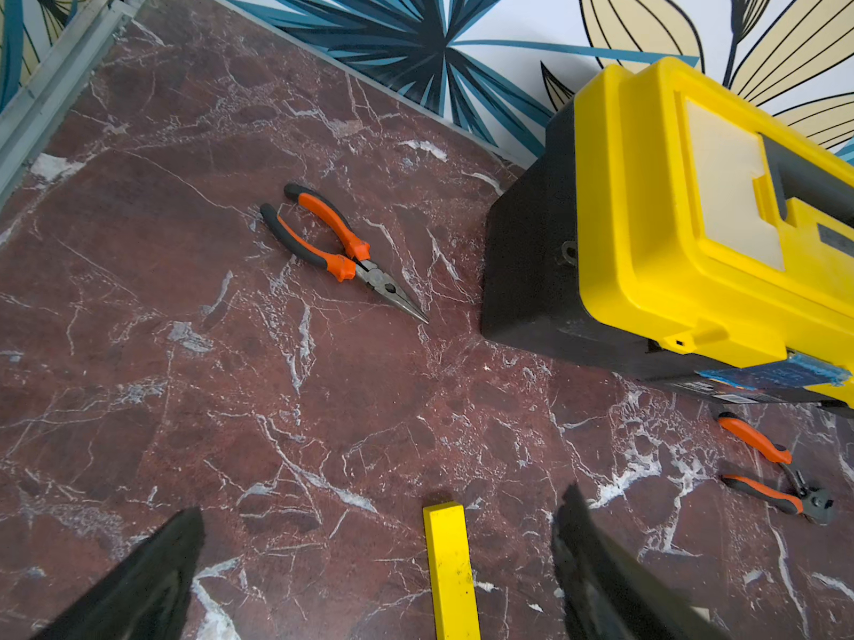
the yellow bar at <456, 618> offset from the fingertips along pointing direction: 7.9 cm
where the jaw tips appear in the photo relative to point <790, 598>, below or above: above
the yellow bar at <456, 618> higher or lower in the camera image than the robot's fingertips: lower
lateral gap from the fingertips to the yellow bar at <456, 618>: right: 5.9 cm
